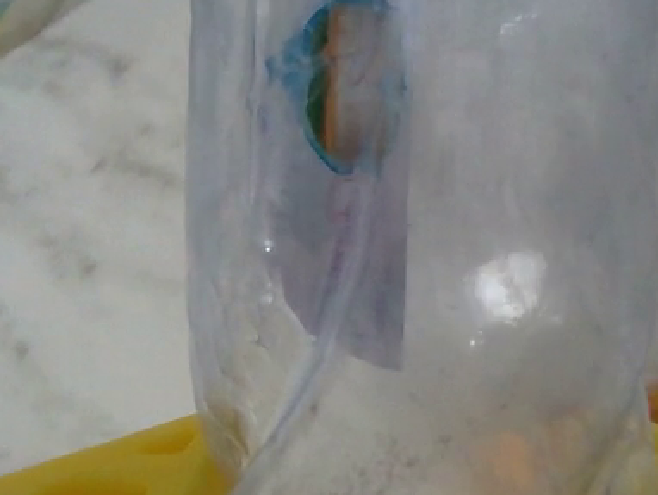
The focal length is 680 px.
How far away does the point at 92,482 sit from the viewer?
0.247ft

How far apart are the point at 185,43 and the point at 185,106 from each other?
0.75 inches

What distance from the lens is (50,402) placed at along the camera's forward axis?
156mm

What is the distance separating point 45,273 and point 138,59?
63 millimetres

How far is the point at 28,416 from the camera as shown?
0.154m

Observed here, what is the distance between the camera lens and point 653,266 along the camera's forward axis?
22.7cm

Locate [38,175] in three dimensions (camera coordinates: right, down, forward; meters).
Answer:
(-0.069, -0.018, 0.169)

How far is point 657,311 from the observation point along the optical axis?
0.226 meters

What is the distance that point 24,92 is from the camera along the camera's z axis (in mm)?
173

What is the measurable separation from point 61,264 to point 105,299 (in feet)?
0.042

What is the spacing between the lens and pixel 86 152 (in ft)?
0.573

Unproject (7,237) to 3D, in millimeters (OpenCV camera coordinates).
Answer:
(-74, -2, 163)

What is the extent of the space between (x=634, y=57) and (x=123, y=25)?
0.612 feet

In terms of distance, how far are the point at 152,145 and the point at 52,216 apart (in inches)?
1.21

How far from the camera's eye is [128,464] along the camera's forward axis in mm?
78

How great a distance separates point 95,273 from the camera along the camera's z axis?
0.167 metres

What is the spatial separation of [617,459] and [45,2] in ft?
0.546

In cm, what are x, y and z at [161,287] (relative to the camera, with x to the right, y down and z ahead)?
(-4.1, 1.0, 17.1)
